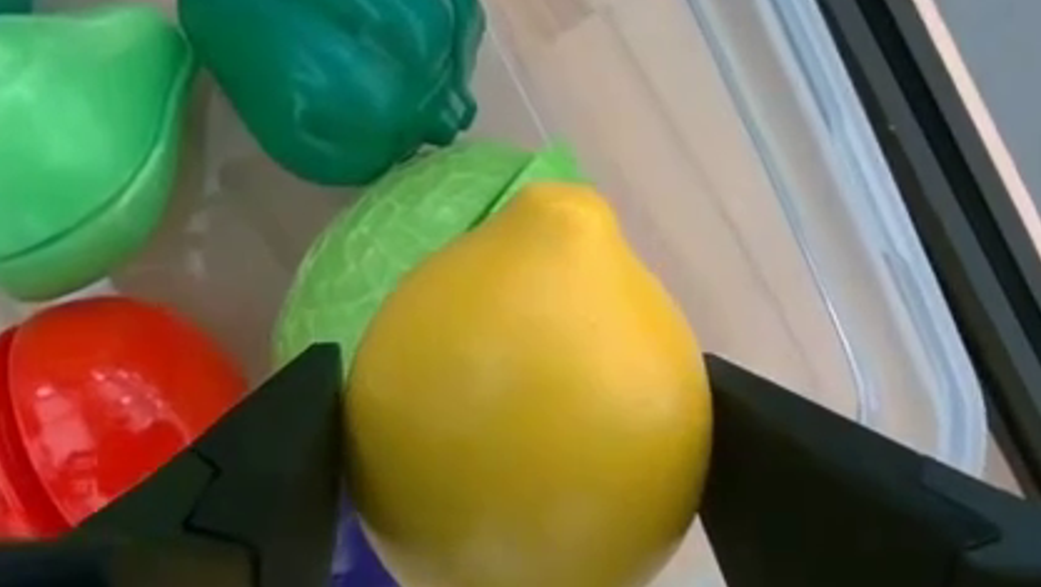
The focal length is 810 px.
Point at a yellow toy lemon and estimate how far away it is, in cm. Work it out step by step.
Location: (530, 413)
Edge pixels: (407, 276), (652, 576)
Apparent span = √((652 - 407)² + (576 - 276)²) = 387 px
Physical span ≈ 4.4 cm
Distance = focal length × physical span / apparent span = 810 × 4.4 / 387 = 9.2 cm
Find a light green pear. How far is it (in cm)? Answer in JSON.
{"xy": [26, 131], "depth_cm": 12.7}
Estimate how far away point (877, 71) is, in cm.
19.1
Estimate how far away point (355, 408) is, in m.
0.094
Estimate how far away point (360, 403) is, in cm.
9.3
